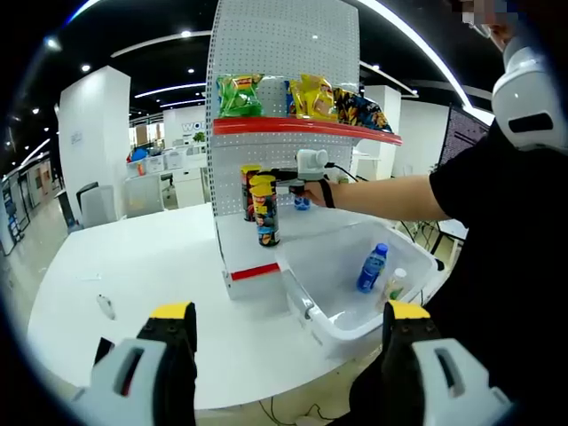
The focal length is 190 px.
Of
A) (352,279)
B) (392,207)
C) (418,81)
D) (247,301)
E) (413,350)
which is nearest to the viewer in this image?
(413,350)

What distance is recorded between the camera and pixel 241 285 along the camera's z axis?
1.761ft

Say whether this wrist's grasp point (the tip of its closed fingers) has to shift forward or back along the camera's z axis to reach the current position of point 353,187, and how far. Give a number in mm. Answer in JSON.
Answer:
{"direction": "forward", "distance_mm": 300}

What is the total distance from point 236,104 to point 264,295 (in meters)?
0.586

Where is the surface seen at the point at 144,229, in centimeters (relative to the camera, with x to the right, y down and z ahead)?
(-88.8, 8.6, 88.3)

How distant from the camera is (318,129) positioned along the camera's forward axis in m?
0.462

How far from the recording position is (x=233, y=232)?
64.4cm

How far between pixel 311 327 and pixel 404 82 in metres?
5.117

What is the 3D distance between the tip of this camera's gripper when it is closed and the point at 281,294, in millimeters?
522

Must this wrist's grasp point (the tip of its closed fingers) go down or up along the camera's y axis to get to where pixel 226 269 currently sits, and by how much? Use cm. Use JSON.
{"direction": "down", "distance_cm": 9.8}

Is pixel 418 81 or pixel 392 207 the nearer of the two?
pixel 392 207

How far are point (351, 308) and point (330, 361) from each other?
212 millimetres

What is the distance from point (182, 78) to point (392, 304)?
5549mm

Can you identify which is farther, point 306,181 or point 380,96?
point 380,96

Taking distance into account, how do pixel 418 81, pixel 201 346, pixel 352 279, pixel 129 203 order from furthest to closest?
pixel 418 81 → pixel 129 203 → pixel 352 279 → pixel 201 346

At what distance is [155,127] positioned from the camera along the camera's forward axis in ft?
15.721

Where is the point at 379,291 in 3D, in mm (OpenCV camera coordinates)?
(337, 287, 605)

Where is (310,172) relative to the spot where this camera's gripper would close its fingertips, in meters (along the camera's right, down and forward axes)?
(0.051, -0.153, 0.314)

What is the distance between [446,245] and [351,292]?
2.584 meters

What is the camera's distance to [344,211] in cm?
83.8

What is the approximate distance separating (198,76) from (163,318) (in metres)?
5.519

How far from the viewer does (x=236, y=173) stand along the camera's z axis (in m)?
0.719

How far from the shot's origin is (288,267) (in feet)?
1.352

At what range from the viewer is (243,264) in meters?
0.496

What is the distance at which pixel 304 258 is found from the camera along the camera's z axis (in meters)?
0.535

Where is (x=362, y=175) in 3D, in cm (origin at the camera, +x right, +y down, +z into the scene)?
(189.8, -104.7, 456.2)

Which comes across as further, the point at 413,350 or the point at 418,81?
the point at 418,81
